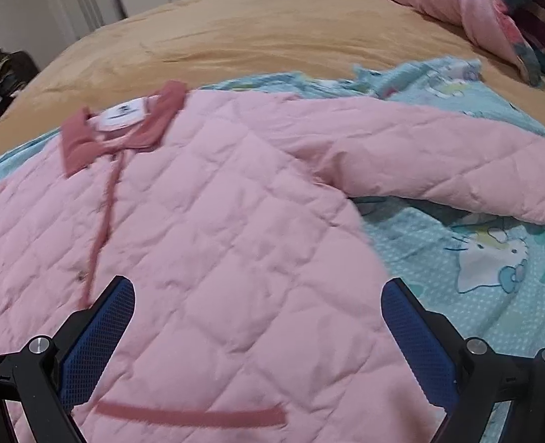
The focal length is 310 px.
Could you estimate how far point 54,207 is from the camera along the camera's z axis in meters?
0.348

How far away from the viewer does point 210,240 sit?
10.81 inches

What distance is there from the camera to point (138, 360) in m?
0.204

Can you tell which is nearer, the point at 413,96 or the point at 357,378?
the point at 357,378

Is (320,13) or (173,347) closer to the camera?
(173,347)

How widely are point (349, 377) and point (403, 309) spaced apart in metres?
0.110

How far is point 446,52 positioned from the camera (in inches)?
19.83

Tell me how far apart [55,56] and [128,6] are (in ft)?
3.553

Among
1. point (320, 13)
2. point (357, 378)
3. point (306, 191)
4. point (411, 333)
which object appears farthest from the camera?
point (320, 13)

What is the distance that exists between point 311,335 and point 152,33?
113.0cm

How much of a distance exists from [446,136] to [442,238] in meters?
0.123

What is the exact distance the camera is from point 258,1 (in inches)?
36.97

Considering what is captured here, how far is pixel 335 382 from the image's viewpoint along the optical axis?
17.7 cm

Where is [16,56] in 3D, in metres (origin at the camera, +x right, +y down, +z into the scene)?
(-1.884, -1.170, 1.400)

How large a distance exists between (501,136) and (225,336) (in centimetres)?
37.7

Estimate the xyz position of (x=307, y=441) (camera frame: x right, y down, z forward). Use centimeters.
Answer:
(2.4, 14.1, 15.7)

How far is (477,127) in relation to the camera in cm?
29.9

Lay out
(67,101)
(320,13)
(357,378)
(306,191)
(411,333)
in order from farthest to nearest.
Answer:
1. (320,13)
2. (67,101)
3. (306,191)
4. (357,378)
5. (411,333)

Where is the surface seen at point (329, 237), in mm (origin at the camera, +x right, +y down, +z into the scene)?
(48, 13, 254)

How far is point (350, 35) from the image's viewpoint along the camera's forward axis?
0.589 m

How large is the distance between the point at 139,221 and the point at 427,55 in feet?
1.971

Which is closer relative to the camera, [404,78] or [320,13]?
[404,78]

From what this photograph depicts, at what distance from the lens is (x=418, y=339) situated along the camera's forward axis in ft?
0.268
